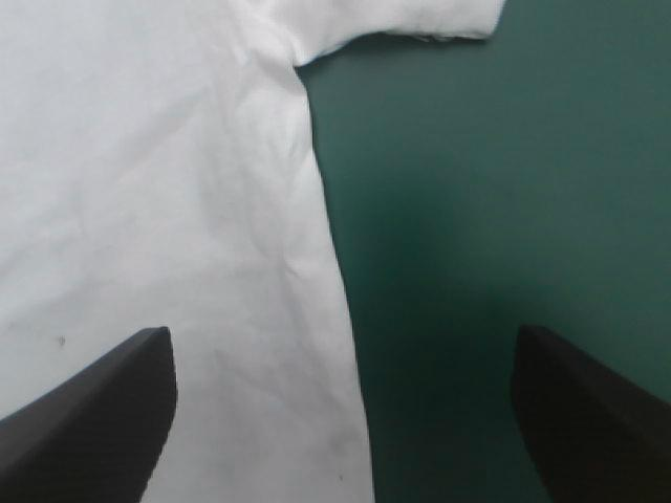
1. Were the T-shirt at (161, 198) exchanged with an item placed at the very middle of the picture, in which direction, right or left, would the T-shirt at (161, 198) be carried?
right
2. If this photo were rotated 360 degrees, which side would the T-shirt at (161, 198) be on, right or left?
left
